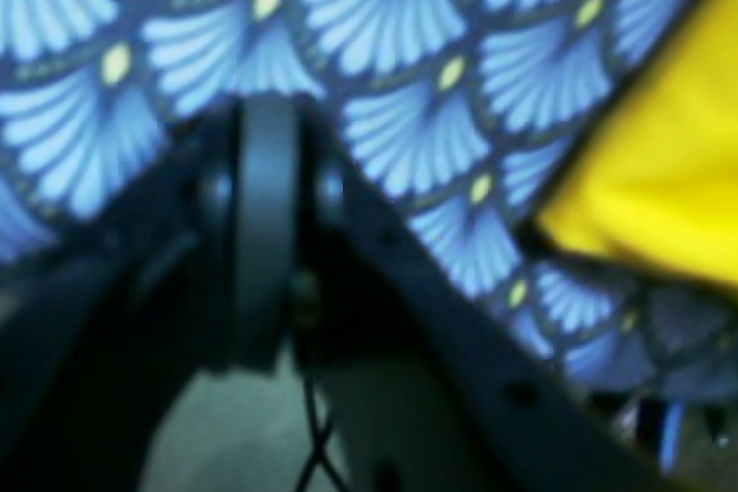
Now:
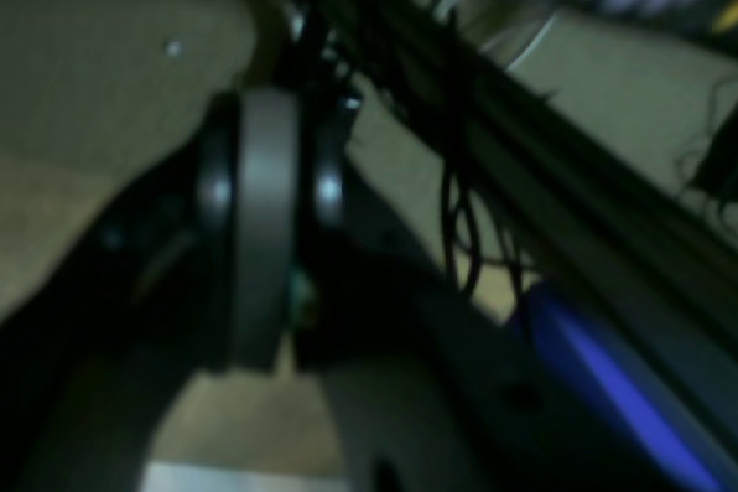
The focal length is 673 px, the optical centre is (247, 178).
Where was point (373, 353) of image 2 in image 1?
on the gripper
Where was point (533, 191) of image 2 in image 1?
hidden
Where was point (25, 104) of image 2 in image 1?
out of view
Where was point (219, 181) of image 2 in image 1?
on the gripper
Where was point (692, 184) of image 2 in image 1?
hidden
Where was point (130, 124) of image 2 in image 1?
hidden
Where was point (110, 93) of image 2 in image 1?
out of view
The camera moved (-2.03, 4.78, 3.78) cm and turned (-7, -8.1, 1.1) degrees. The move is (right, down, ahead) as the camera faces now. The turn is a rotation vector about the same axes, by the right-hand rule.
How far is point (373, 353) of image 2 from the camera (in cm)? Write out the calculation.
In image 1: it moves with the camera, so can't triangulate
Depth ~ 8.2 cm
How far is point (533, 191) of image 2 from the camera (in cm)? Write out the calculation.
In image 1: hidden, so can't triangulate
Depth ~ 39.4 cm
